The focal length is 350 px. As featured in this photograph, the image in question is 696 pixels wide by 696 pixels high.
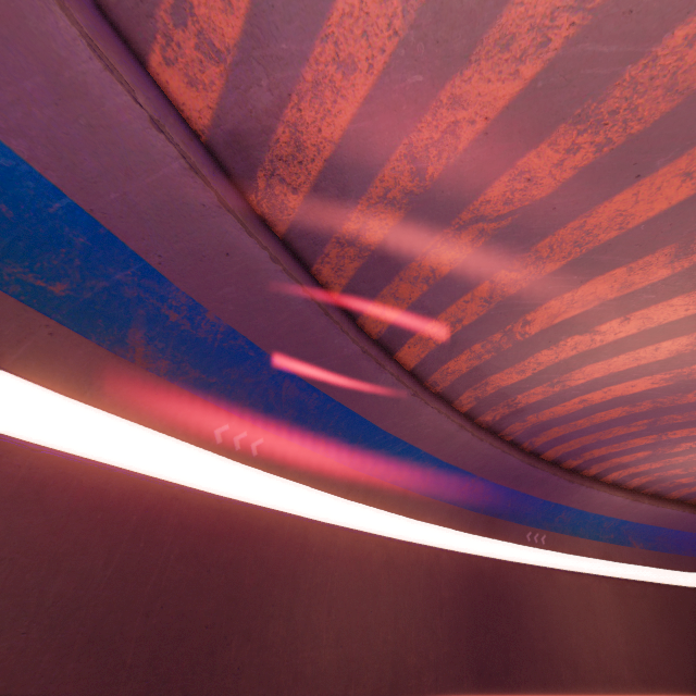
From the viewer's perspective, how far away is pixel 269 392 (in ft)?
26.9

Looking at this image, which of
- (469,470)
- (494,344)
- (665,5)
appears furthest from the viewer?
(469,470)

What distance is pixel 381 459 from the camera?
11383 millimetres

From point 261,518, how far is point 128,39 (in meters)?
8.85

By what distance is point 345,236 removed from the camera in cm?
654

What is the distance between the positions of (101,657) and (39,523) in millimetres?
2324

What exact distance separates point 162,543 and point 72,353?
3.79 metres

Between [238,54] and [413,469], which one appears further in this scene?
[413,469]

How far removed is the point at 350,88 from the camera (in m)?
4.66

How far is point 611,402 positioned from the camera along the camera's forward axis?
37.7 ft

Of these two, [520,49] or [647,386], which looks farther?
[647,386]

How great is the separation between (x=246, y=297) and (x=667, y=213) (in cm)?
729

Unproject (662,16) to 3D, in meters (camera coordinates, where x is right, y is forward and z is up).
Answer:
(3.48, 3.85, 3.66)

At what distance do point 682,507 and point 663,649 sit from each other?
715 centimetres

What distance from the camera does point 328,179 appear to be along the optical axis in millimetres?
5680

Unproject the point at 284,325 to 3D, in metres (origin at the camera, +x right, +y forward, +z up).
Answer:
(-1.31, 7.15, 0.46)

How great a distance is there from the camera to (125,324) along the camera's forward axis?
5.85 metres

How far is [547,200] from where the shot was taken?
230 inches

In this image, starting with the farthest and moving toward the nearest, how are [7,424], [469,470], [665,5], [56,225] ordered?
[469,470] → [7,424] → [56,225] → [665,5]

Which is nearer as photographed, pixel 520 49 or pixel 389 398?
pixel 520 49

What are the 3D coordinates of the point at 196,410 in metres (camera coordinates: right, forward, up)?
(-3.08, 7.06, -1.27)

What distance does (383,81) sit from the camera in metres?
4.59

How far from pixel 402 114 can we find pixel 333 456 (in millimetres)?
8333
